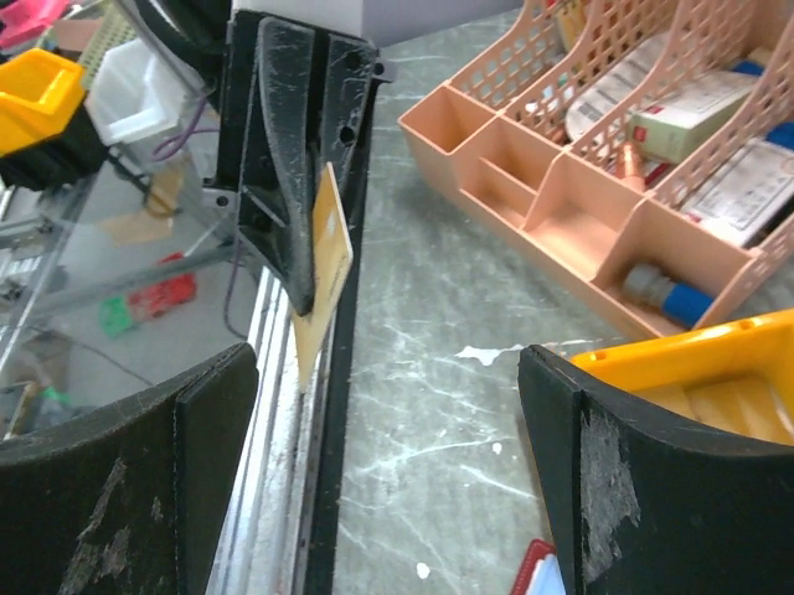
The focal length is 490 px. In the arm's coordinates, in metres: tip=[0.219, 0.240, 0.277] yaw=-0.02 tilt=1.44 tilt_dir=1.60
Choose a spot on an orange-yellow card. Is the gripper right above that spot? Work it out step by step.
Orange-yellow card: at (329, 226)
Where the gripper would land: (513, 492)
Error right in the image ≈ -0.025 m
Error up in the image ≈ 0.049 m
Image right, in the arm's axes = (cos(yaw), sin(yaw)) = (cos(-0.02), sin(-0.02)) = (1.000, -0.020)
Image up, in the arm's axes = (-sin(yaw), cos(yaw)) = (0.020, 1.000)
Move = error right × image right + error up × image up = -0.025 × (1.000, -0.020) + 0.049 × (0.020, 1.000) = (-0.024, 0.050) m
Goal = tip + move = (0.219, 0.240) + (-0.024, 0.050) = (0.195, 0.290) m
Length of the move = √((-0.024)² + 0.050²) = 0.055 m
Lined up (within 0.02 m)? 0.055 ≥ 0.02, so no
